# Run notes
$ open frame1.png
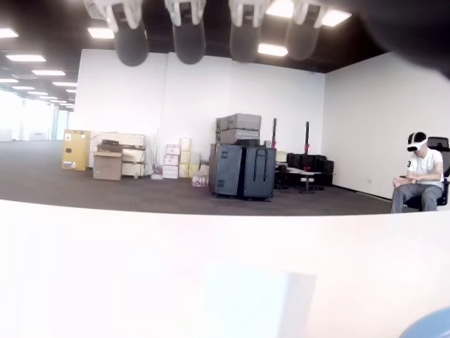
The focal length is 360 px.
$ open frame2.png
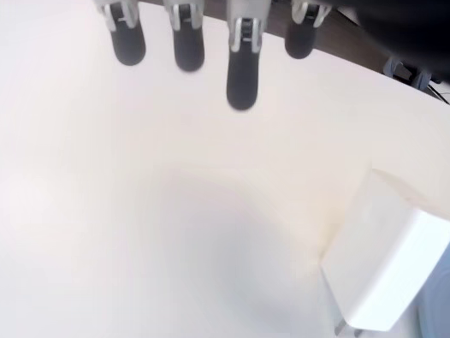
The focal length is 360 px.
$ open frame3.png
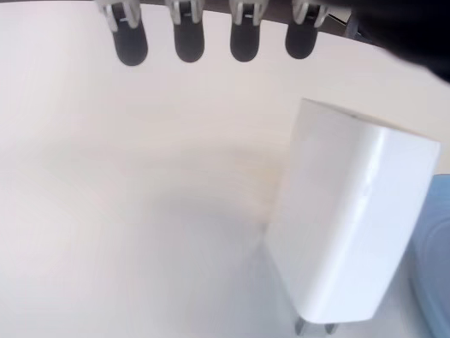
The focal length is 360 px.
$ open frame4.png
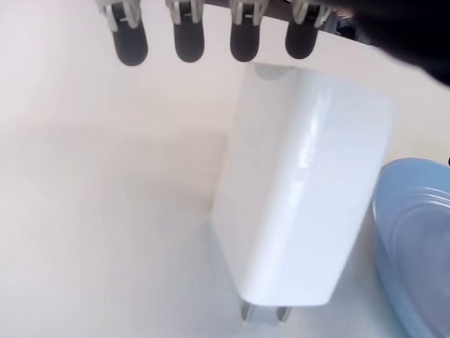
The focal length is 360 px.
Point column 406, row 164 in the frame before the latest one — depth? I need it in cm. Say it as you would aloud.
eight centimetres
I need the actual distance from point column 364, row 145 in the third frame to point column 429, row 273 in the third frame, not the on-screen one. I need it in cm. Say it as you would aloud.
twelve centimetres
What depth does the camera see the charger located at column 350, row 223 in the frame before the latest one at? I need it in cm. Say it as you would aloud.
nine centimetres
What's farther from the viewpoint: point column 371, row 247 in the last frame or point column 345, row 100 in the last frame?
point column 371, row 247 in the last frame
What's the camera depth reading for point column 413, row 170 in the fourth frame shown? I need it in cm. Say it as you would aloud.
twenty centimetres
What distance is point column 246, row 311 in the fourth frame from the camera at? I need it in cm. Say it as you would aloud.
eleven centimetres
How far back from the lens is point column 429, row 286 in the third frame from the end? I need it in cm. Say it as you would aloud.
twenty centimetres
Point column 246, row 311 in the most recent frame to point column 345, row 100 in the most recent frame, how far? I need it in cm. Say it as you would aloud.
eight centimetres
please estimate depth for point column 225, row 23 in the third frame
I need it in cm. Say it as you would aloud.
forty-six centimetres
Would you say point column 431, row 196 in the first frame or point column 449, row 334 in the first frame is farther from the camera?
point column 431, row 196 in the first frame
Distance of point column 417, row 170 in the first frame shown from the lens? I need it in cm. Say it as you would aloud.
three hundred thirty-five centimetres
